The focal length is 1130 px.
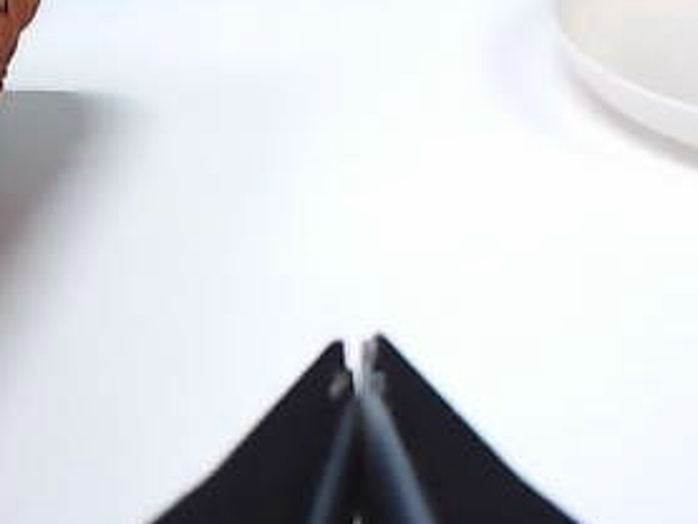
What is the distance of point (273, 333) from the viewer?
1.080 ft

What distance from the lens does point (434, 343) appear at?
0.319 metres

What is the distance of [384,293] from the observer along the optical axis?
0.340 metres

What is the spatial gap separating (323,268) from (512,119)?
11.0 centimetres

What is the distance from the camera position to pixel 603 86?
386 millimetres

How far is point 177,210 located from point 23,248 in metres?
0.051

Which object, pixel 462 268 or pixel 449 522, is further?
pixel 462 268

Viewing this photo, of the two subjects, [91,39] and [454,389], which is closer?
[454,389]

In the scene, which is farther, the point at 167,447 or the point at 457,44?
the point at 457,44

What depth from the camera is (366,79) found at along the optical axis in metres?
0.456

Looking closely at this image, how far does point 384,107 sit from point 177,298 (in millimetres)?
130

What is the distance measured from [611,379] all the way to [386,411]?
20.4 cm

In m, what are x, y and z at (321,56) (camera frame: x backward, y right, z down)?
(-0.477, -0.012, -0.087)

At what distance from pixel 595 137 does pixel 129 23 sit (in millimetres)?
233

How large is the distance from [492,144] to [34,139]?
0.175 m

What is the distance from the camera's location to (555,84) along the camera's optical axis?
1.437ft

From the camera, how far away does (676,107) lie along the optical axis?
35.7 cm

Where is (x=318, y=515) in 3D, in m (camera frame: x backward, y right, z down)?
(-0.095, -0.002, 0.020)

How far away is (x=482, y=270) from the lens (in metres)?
0.344

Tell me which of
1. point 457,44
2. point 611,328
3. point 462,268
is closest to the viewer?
point 611,328

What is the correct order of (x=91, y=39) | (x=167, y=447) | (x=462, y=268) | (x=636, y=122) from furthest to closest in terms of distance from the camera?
(x=91, y=39)
(x=636, y=122)
(x=462, y=268)
(x=167, y=447)

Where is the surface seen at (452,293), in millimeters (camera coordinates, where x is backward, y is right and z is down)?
(-338, 31, 9)

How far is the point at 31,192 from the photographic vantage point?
15.85 inches
